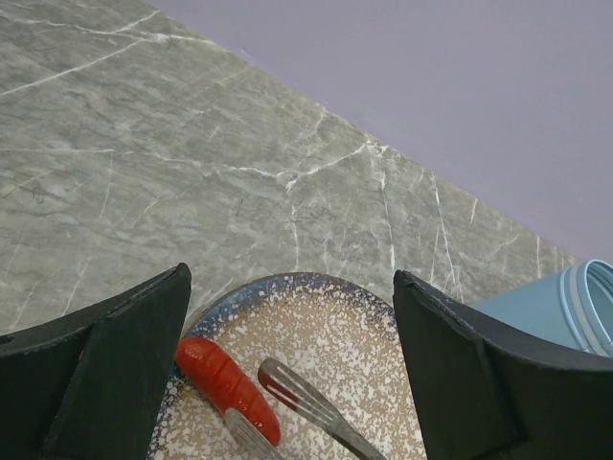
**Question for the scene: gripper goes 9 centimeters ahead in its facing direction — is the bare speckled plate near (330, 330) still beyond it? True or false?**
false

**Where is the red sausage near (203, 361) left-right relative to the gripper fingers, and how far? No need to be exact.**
6 centimeters left

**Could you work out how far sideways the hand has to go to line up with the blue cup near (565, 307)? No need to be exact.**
22 centimeters right

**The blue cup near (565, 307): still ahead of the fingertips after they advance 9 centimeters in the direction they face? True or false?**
false

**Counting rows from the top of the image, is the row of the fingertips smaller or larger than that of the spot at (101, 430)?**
smaller

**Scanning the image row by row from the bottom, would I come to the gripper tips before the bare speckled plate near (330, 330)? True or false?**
false

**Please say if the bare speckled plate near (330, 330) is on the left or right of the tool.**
right

